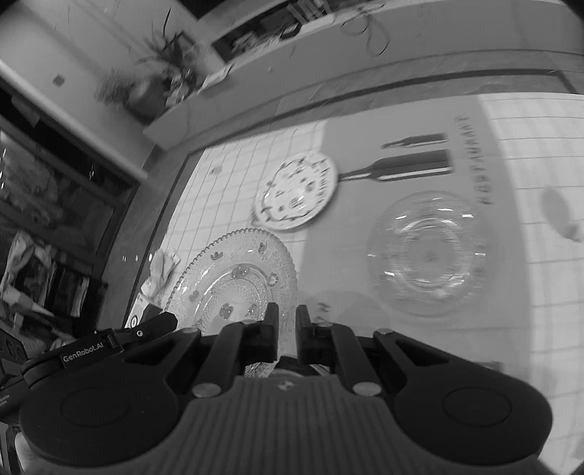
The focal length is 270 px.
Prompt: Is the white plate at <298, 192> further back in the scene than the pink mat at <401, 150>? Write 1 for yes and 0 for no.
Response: 1

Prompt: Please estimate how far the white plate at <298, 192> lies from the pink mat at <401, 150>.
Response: 17.2 cm

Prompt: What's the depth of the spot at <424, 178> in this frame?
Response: 31.6 cm

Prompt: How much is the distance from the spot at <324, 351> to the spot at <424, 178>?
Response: 30.5 cm

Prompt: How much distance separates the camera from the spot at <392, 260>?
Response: 29.8 cm

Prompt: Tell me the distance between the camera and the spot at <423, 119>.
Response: 35.5 cm

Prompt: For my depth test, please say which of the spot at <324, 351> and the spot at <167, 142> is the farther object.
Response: The spot at <167, 142>

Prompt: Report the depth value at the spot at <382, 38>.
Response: 93.9 cm

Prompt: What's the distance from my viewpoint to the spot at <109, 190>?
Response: 215.0 cm

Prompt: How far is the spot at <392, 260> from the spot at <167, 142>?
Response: 219.0 cm

